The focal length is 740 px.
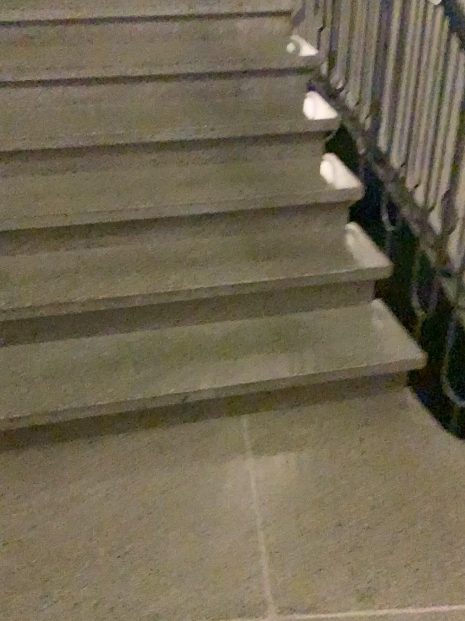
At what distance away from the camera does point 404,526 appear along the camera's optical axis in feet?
6.15

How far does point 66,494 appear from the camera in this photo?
1953 mm

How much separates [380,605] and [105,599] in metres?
0.62

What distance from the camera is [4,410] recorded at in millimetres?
2074

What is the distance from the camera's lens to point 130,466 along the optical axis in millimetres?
2051

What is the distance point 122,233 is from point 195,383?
2.15 ft

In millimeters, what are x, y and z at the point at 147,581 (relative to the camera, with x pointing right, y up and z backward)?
(-198, -628, -1714)

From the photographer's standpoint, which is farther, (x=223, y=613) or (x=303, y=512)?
(x=303, y=512)

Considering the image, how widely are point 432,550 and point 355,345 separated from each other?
0.71 metres

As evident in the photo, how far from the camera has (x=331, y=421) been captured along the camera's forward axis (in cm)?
223

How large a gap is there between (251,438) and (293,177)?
985 millimetres

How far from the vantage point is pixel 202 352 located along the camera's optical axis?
2276 mm

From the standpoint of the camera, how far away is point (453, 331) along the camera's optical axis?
2.18 meters

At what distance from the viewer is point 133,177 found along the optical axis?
257cm

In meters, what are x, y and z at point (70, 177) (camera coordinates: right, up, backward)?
(-0.56, 0.46, -2.54)

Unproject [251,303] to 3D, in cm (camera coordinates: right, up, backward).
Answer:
(6, 2, -245)

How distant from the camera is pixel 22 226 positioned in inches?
96.8

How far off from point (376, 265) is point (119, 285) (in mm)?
850

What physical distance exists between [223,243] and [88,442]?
80 centimetres
